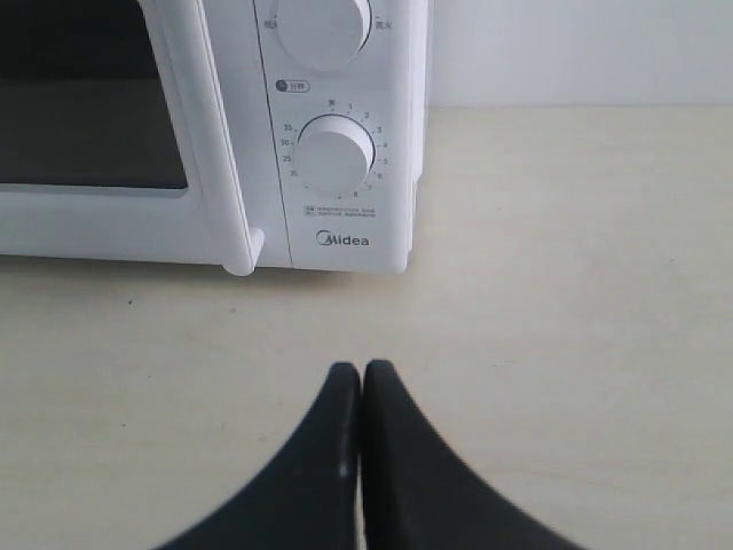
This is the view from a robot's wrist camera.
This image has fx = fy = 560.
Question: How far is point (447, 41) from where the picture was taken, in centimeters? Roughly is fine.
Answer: I'd estimate 62 cm.

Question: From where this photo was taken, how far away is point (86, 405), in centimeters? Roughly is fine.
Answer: Roughly 33 cm.

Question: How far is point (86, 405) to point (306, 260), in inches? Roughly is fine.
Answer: About 6 in, straight-line.

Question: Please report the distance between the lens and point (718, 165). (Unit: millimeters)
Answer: Looks like 528 mm.

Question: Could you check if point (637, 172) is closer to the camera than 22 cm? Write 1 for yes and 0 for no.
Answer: 0

